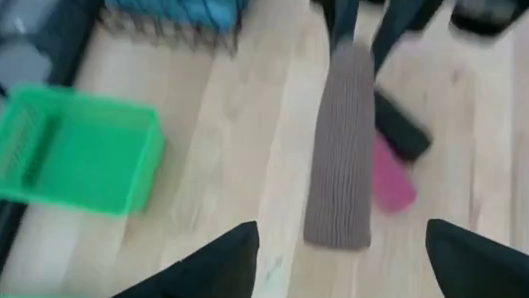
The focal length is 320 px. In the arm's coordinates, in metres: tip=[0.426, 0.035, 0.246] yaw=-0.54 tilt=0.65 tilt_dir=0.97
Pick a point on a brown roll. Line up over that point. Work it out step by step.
Brown roll: pixel (341, 182)
Where the gripper would land: (333, 241)
Gap right in the image ≈ 0.003 m
Gap up in the image ≈ 0.025 m
Image right, in the arm's axes = (cos(yaw), sin(yaw)) = (cos(-0.54), sin(-0.54)) = (0.858, -0.514)
Image up, in the arm's axes = (-sin(yaw), cos(yaw)) = (0.514, 0.858)
Move = gap right · image right + gap up · image up = 0.003 · (0.858, -0.514) + 0.025 · (0.514, 0.858) = (0.015, 0.020) m
Goal = tip + move = (0.426, 0.035) + (0.015, 0.020) = (0.441, 0.055) m
Distance to move = √(0.015² + 0.020²) = 0.025 m
Already lined up (within 0.02 m)? 0.025 ≥ 0.02, so no
